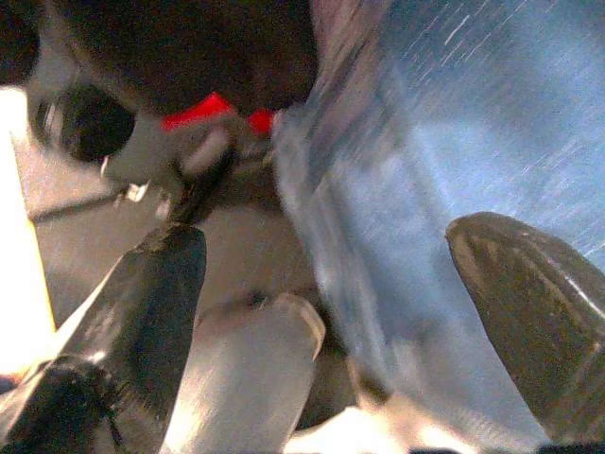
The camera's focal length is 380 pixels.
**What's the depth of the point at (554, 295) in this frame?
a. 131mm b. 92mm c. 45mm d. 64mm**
d

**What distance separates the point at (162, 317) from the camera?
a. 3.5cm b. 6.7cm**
b

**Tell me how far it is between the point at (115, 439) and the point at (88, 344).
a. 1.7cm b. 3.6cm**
a

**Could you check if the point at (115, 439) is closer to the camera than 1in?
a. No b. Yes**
a

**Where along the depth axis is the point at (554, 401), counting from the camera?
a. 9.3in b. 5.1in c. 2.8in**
c

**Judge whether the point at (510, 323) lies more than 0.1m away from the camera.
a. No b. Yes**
a

